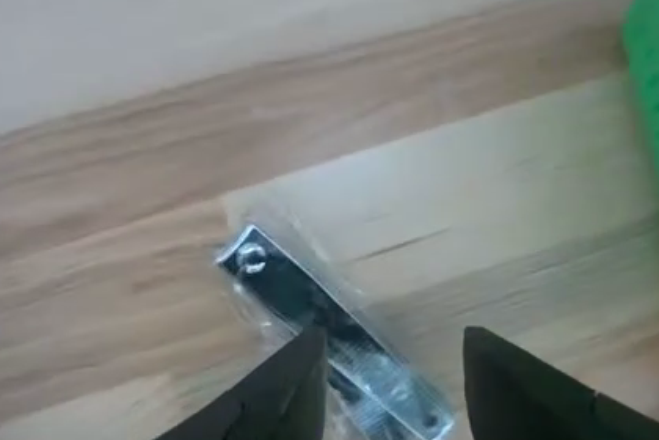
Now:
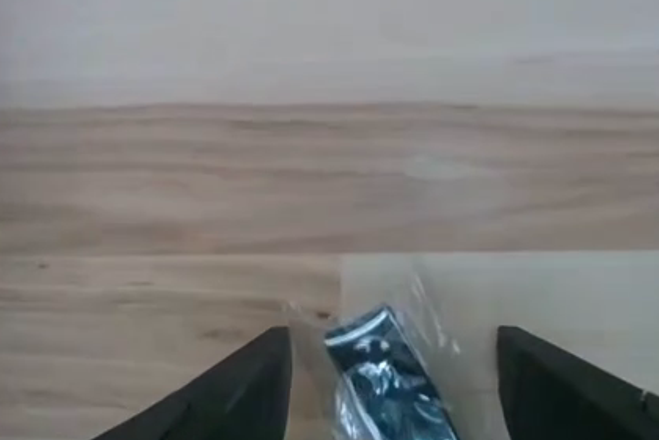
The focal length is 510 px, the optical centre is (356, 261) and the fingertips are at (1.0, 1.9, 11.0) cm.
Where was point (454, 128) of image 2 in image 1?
[275, 80]
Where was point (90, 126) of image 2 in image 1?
out of view
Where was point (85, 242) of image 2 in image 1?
[11, 249]
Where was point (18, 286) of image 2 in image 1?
out of view
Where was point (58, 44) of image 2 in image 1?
out of view
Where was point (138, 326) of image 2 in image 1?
[80, 299]
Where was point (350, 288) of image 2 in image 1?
[232, 218]
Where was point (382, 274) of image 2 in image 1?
[252, 201]
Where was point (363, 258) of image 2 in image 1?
[236, 193]
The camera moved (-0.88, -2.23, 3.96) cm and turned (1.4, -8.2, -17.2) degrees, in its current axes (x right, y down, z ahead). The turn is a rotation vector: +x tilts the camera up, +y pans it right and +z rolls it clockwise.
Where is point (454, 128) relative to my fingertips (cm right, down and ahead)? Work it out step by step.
In image 1: (275, 80)
Lens distortion: small
With the camera's turn undone = (275, 80) rotated by (-1.4, 8.2, 17.2) degrees = (402, 90)
Parallax in x = 402 − 454 = -52 px
Pixels from centre = 402 − 356 = 46 px
Depth = (focal length × move right − pixels from centre × move ahead) / parallax = (510 × (-0.88) − 46 × 3.96) / (-52) = (-448.8 − 182.16) / (-52) = -630.96 / (-52) = 12.1 cm
Right of the camera = (x − centre x) × depth / focal length = (454 − 356) × 12.1 / 510 = 2.3 cm
Down from the camera = (y − centre y) × depth / focal length = (128 − 261) × 12.1 / 510 = -3.2 cm
From the fingertips = (right, down, depth) − fingertips = (2.3, -3.2, 12.1) − (1.0, 1.9, 11.0) = (1.3, -5.1, 1.1) cm
Between the fingers? no
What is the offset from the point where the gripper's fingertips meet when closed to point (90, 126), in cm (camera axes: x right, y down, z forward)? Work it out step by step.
In image 1: out of view, so can't triangulate
Estimated depth ≈ 12.7 cm
Right of the camera = (x − centre x) × depth / focal length = (90 − 356) × 12.7 / 510 = -6.6 cm
Down from the camera = (y − centre y) × depth / focal length = (126 − 261) × 12.7 / 510 = -3.4 cm
From the fingertips = (right, down, depth) − fingertips = (-6.6, -3.4, 12.7) − (1.0, 1.9, 11.0) = (-7.6, -5.3, 1.7) cm
Between the fingers? no
